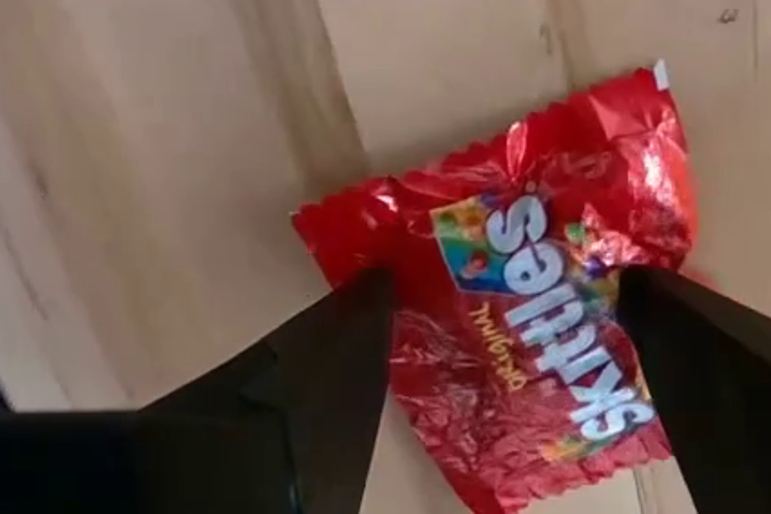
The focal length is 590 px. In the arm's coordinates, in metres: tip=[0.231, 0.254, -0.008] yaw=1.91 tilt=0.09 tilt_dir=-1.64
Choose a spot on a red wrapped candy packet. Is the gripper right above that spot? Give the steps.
Red wrapped candy packet: at (509, 297)
Spot straight below the gripper: (522, 287)
Gap right in the picture ≈ -0.002 m
Gap up in the picture ≈ 0.001 m
Picture right, in the arm's axes = (cos(yaw), sin(yaw)) = (cos(1.91), sin(1.91)) = (-0.333, 0.943)
Picture up, in the arm's axes = (-sin(yaw), cos(yaw)) = (-0.943, -0.333)
Move = gap right * picture right + gap up * picture up = -0.002 * (-0.333, 0.943) + 0.001 * (-0.943, -0.333) = (0.000, -0.002) m
New position = tip + move = (0.231, 0.254) + (0.000, -0.002) = (0.231, 0.252) m
Distance to move = sqrt(0.000^2 + (-0.002)^2) = 0.002 m
Lined up (within 0.02 m)? 0.002 < 0.02, so yes
